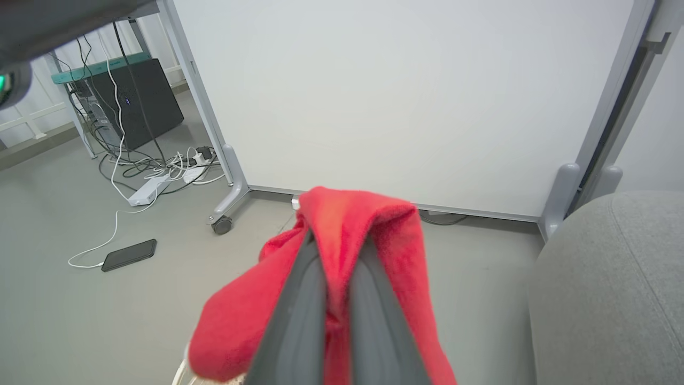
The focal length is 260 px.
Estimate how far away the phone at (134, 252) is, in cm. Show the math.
True size ≈ 17.2 cm
Opposite edges: (103, 263), (155, 246)
Size in pixels = √((155 - 103)² + (263 - 246)²) = 55 px
Depth = focal length × true size / size in pixels = 260 × 17.2 / 55 = 81.3 cm
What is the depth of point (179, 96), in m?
2.558
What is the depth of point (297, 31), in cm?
58.5
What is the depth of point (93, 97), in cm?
135.9
